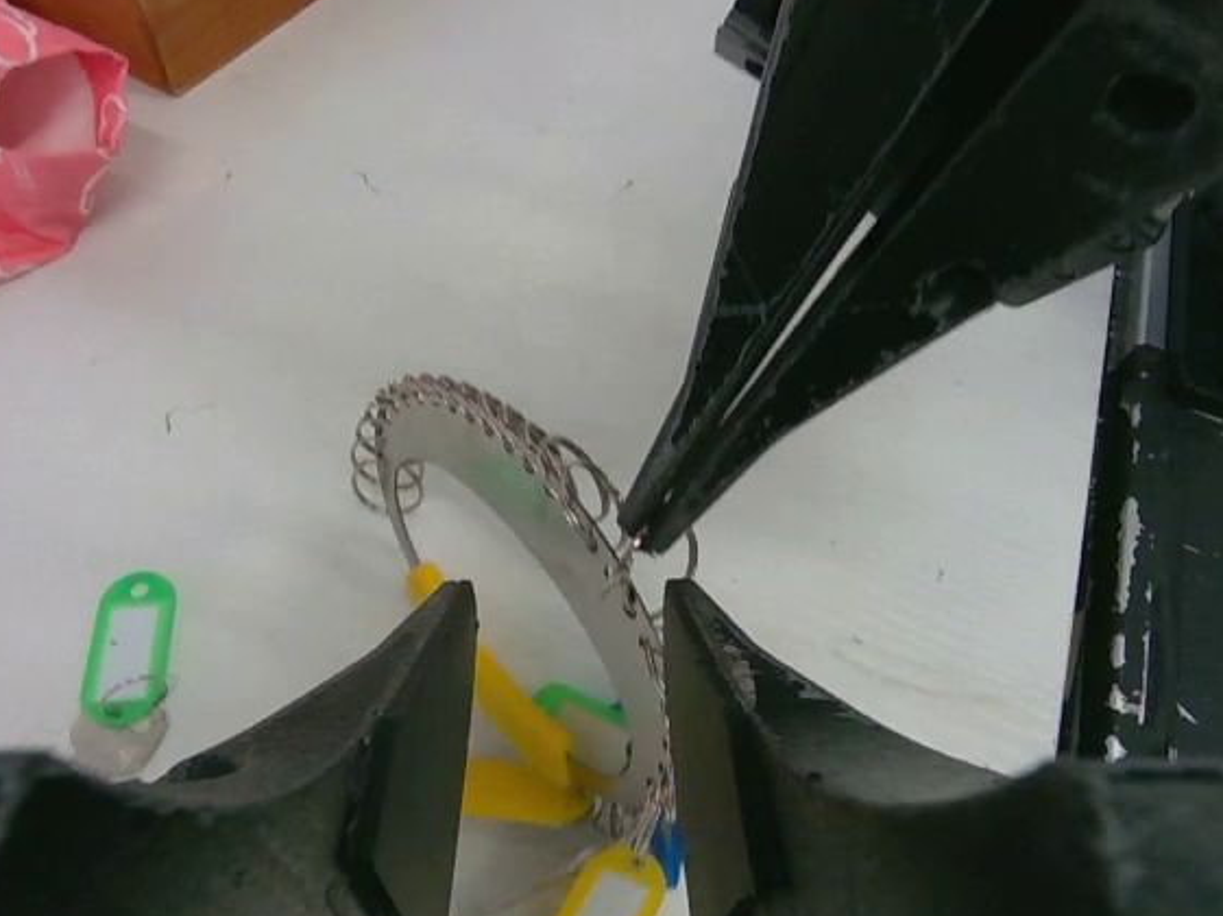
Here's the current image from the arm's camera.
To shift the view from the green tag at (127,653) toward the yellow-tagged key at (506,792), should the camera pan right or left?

Right.

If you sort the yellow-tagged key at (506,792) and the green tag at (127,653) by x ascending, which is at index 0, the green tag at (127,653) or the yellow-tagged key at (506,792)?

The green tag.

